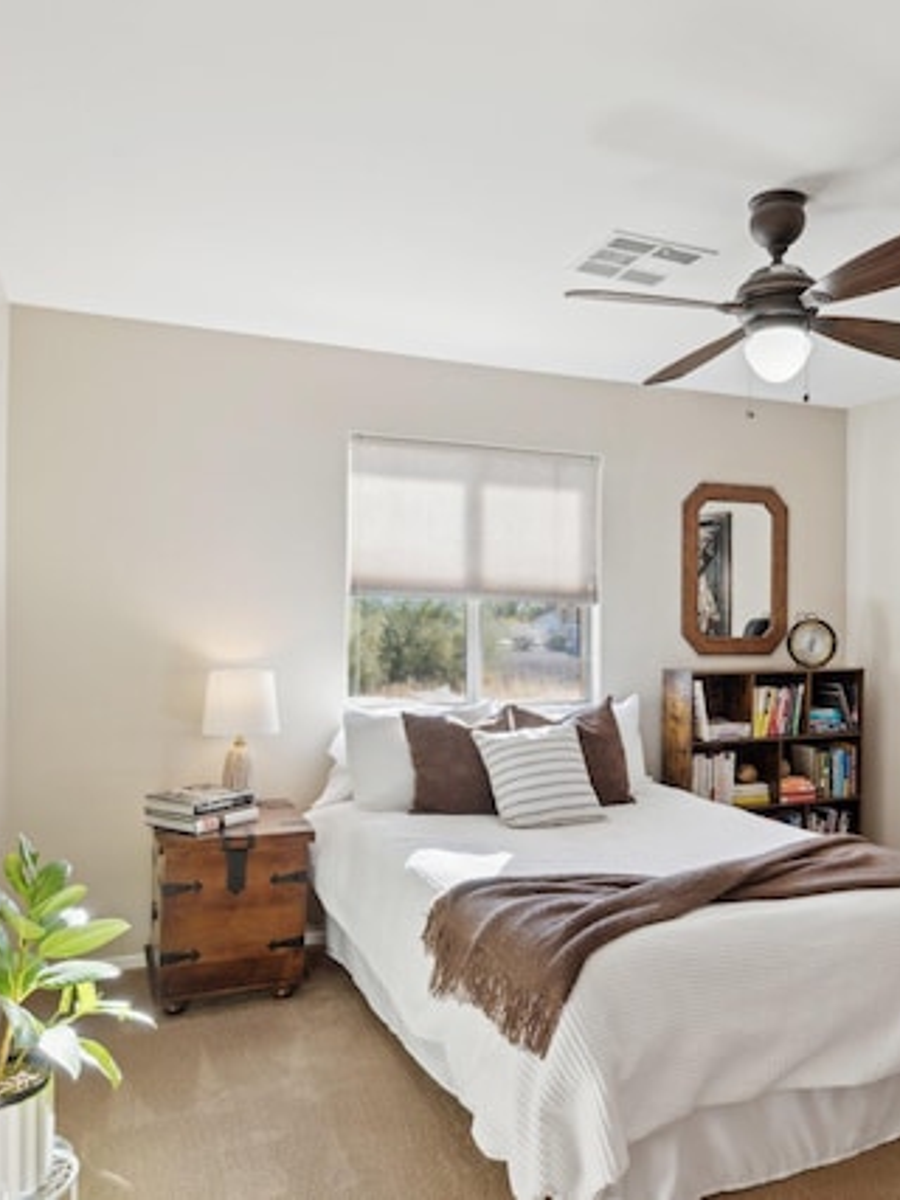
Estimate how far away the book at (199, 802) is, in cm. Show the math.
Edge pixels: (143, 799), (255, 799)
Real size: about 39.6 cm
Apparent size = 255 - 143 = 112 px
Focal length: about 960 px
Distance from the camera = focal length * real size / apparent size = 960 * 39.6 / 112 = 339.4 cm
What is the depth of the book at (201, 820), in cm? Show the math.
Edge pixels: (145, 822), (259, 818)
Real size: about 40.1 cm
Apparent size = sqrt((259 - 145)^2 + (822 - 818)^2) = 114 px
Distance from the camera = focal length * real size / apparent size = 960 * 40.1 / 114 = 337.7 cm
